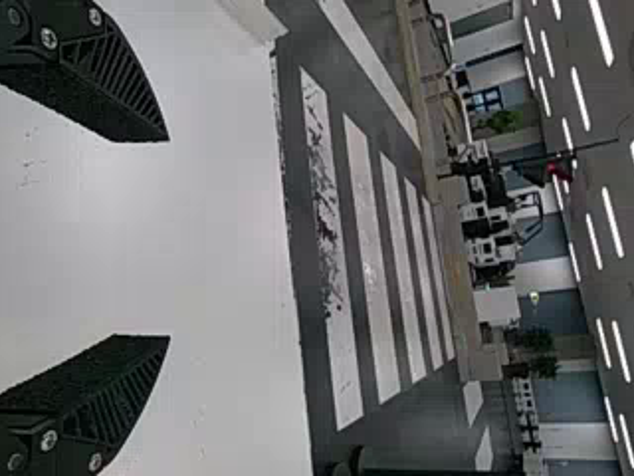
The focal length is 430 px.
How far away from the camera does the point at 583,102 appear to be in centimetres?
781.6

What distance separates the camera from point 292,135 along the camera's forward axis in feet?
8.297

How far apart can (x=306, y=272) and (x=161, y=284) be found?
6.425 ft

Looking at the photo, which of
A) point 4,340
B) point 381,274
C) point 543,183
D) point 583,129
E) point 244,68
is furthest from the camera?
point 583,129

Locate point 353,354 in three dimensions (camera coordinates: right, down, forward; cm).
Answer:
(23.2, 74.0, 274.8)

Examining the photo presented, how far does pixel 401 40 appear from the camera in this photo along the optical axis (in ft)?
22.244

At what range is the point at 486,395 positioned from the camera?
26.982 feet

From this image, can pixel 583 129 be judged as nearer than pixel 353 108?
No

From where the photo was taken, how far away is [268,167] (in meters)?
0.644

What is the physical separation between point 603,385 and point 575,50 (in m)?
9.523

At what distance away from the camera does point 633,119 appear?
17.902ft

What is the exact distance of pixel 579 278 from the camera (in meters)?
12.811

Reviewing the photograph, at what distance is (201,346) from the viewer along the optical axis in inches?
17.46

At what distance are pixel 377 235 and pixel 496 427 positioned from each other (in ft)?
23.458

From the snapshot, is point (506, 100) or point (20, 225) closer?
point (20, 225)

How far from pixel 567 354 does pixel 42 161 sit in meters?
15.619

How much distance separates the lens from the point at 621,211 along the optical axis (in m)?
6.835

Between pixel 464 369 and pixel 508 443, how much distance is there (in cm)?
564.8

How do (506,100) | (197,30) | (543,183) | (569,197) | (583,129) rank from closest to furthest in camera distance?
(197,30) < (543,183) < (583,129) < (569,197) < (506,100)

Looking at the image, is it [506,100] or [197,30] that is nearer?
[197,30]

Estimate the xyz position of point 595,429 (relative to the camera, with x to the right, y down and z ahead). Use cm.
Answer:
(814.6, 561.0, 1254.2)

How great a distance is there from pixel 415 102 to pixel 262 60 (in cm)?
651.2

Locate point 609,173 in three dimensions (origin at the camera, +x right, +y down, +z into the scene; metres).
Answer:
(4.845, -1.069, 7.097)
